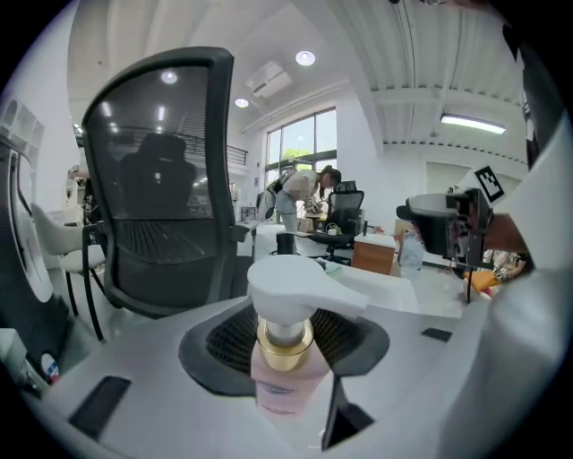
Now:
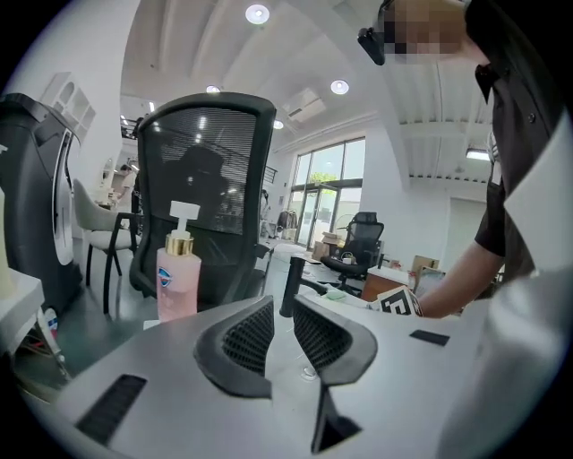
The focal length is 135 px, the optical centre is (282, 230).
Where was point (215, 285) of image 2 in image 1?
[196, 284]
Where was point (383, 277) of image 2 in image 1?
[370, 243]
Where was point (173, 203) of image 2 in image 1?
moved
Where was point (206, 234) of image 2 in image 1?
[174, 227]
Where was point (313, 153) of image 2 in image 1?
[283, 129]
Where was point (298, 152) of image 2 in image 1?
[267, 130]
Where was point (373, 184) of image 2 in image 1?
[348, 153]
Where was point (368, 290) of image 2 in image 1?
[357, 258]
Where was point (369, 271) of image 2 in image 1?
[355, 239]
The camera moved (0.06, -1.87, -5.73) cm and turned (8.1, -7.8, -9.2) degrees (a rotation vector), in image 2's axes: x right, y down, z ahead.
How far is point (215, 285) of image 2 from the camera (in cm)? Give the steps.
In image 1: (196, 284)
Lens distortion: too large to triangulate
Depth ~ 34.4 cm
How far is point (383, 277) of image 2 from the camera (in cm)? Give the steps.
In image 1: (370, 243)
Lens distortion: too large to triangulate
Depth ~ 104.4 cm
